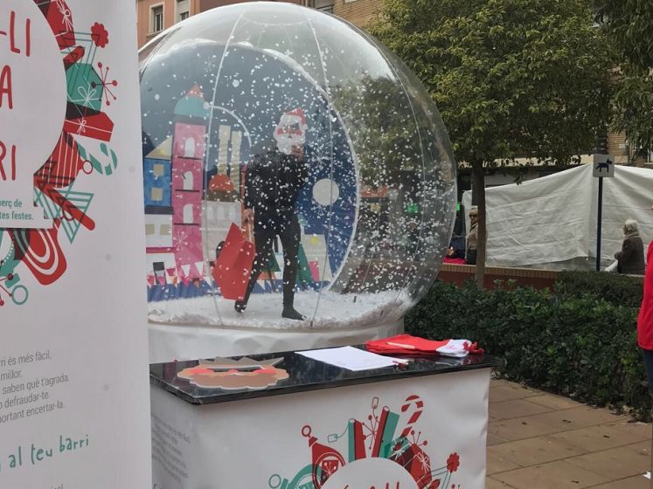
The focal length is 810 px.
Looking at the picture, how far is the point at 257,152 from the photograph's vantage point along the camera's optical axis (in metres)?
4.91

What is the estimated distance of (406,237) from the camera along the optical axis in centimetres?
540

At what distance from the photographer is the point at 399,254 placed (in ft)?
17.8

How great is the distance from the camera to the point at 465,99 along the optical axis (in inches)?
375

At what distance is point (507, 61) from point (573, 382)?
436 centimetres

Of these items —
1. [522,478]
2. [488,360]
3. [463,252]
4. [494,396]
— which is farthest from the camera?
[463,252]

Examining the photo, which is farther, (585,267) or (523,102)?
(585,267)

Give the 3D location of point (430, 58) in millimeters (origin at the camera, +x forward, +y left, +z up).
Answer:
(10294, -1335, 2394)

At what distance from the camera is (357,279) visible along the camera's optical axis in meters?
5.36

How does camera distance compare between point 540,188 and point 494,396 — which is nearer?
point 494,396

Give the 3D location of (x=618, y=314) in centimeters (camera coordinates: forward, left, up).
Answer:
(664, -243, -59)

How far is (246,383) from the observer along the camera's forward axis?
2.98 m

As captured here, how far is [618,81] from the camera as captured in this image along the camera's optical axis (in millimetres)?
8283

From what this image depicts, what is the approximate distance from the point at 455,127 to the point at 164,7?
26.7 meters

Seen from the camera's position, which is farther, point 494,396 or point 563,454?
point 494,396

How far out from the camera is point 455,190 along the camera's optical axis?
239 inches

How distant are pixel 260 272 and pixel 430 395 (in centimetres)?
200

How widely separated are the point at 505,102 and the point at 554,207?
14.6ft

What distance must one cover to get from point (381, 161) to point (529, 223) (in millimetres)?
9081

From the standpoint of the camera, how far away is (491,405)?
6.65 meters

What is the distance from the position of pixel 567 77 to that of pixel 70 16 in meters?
8.79

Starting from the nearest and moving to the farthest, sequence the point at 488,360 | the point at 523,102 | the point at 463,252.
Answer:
1. the point at 488,360
2. the point at 523,102
3. the point at 463,252

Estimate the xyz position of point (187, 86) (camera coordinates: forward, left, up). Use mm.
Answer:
(5086, 872, 991)
